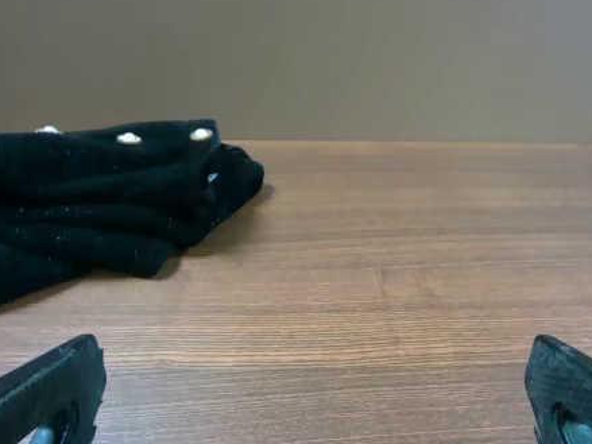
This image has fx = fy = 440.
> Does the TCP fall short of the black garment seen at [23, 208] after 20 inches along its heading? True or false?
False
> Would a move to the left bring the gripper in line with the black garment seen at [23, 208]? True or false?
True
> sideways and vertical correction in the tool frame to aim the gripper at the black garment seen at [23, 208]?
9.1 inches left and 3.2 inches down
